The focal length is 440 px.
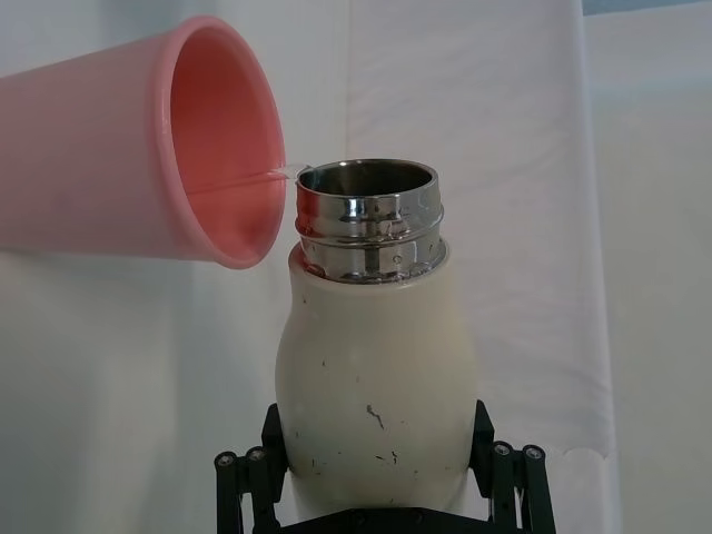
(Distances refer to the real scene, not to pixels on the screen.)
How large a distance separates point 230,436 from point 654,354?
0.52 m

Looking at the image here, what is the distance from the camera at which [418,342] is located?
121 mm

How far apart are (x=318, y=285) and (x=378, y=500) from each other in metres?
0.07

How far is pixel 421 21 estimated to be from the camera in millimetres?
567

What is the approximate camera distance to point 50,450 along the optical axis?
0.15 m

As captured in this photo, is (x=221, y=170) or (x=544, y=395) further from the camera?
(x=544, y=395)

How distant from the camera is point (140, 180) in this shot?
97 mm

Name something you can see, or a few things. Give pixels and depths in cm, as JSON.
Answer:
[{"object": "cup lid", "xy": [135, 161], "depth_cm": 9.6}]

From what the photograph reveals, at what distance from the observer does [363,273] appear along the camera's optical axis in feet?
0.37

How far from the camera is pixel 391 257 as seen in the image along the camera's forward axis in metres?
0.11

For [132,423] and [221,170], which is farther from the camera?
[132,423]

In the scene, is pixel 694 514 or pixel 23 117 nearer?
pixel 23 117

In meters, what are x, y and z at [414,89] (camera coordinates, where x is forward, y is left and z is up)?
(0.557, -0.070, 0.236)

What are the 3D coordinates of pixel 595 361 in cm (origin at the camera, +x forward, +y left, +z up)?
(46.1, -25.0, -9.2)

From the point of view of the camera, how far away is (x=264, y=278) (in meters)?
0.32

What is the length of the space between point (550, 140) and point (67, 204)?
0.51 m

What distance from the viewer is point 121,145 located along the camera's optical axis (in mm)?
96

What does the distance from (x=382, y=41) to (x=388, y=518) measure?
592 millimetres
